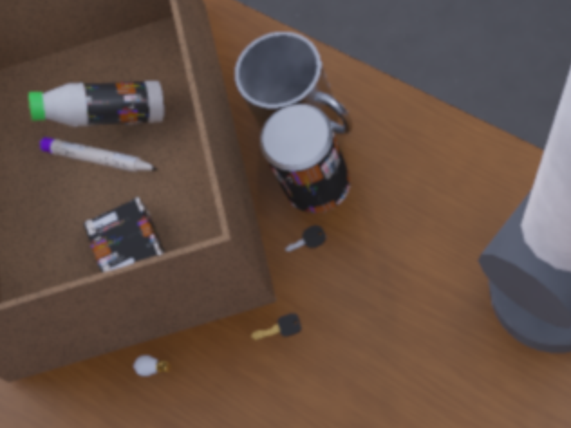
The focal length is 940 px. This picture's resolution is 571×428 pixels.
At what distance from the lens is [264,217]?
104.9cm

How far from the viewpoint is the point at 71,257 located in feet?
3.546

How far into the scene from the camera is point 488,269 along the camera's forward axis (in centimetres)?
84.0

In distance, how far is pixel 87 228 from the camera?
3.471ft

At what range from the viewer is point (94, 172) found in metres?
1.120

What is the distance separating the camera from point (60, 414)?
1009 millimetres

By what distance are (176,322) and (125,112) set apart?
249 millimetres

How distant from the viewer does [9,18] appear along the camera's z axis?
3.736 feet

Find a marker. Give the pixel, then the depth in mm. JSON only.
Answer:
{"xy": [94, 156], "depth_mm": 1110}

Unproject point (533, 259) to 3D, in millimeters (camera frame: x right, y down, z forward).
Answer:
(208, 38, 775)

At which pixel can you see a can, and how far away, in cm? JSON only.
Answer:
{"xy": [306, 158], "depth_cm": 94.0}

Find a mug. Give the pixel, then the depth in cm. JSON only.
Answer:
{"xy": [286, 78], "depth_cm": 109.0}

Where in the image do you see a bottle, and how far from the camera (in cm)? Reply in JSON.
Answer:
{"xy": [100, 103], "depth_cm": 107.4}

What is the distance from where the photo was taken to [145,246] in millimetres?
1032

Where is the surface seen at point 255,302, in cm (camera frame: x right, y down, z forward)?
(-3.0, 9.3, 99.3)
